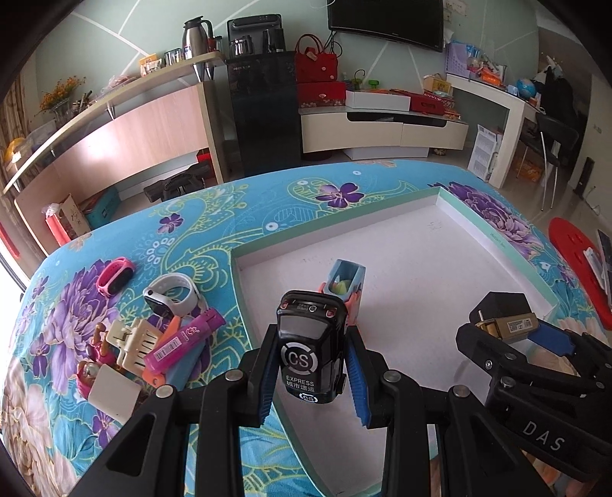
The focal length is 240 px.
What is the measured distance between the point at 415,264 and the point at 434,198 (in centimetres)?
13.1

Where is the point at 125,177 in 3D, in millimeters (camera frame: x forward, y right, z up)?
(1029, -1136, 570)

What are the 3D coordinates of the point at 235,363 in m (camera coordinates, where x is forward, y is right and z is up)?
(0.175, -0.061, -0.077)

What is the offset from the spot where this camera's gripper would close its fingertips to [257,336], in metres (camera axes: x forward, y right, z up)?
(0.054, -0.043, -0.020)

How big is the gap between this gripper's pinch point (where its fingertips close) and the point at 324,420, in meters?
0.07

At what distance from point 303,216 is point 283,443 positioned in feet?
0.80

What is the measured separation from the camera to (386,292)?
8.25 inches

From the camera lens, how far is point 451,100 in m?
1.21

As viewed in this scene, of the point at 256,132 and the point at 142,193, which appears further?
the point at 142,193

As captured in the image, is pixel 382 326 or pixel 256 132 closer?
pixel 382 326

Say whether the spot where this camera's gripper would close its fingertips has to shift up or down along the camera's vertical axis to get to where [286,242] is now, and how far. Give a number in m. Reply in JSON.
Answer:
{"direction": "up", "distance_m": 0.063}

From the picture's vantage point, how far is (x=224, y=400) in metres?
0.06

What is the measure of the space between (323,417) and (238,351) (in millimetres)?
87

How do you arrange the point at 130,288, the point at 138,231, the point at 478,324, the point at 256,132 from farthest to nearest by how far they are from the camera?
the point at 256,132
the point at 138,231
the point at 130,288
the point at 478,324

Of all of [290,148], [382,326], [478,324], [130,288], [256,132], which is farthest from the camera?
[290,148]

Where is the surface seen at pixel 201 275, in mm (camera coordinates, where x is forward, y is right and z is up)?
(236, -118, -6)

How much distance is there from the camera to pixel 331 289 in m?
0.14

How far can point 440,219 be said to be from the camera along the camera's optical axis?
276mm

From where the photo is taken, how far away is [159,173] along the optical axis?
125.7 cm

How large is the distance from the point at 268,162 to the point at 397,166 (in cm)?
94.5

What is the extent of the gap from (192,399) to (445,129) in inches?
72.49

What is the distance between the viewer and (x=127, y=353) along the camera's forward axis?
0.14 m

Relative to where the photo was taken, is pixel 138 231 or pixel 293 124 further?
pixel 293 124

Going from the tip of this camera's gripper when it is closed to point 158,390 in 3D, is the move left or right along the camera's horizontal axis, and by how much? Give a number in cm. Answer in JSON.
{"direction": "left", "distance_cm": 5.3}

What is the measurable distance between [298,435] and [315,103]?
4.798 feet

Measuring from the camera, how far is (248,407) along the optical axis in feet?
0.21

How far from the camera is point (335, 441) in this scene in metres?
0.13
